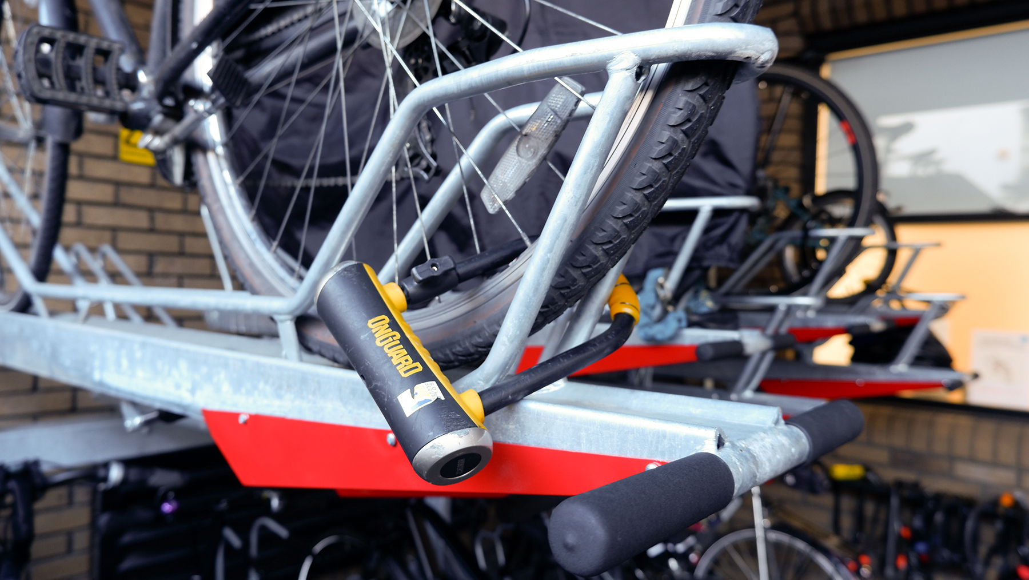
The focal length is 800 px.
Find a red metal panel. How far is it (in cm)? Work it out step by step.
Position in the image: (389, 463)
Endpoints: (219, 447), (661, 463)
Apparent size = √((661 − 219)² + (463 − 447)²) = 442 px
Real size ≈ 37.1 cm
Depth = focal length × real size ÷ apparent size = 800 × 37.1 ÷ 442 = 67.1 cm
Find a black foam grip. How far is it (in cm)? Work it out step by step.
Position in the image: (828, 425)
Endpoints: (805, 434), (861, 414)
Apparent size = √((861 − 805)² + (434 − 414)²) = 59 px
Real size ≈ 4.2 cm
Depth = focal length × real size ÷ apparent size = 800 × 4.2 ÷ 59 = 56.9 cm
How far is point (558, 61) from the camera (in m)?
0.501
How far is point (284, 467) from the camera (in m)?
0.729
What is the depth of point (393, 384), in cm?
51.6
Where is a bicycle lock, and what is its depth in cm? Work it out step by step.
Position in the image: (420, 379)
Endpoints: (334, 336), (621, 345)
Apparent size = √((621 − 334)² + (345 − 336)²) = 287 px
Real size ≈ 19.2 cm
Depth = focal length × real size ÷ apparent size = 800 × 19.2 ÷ 287 = 53.5 cm
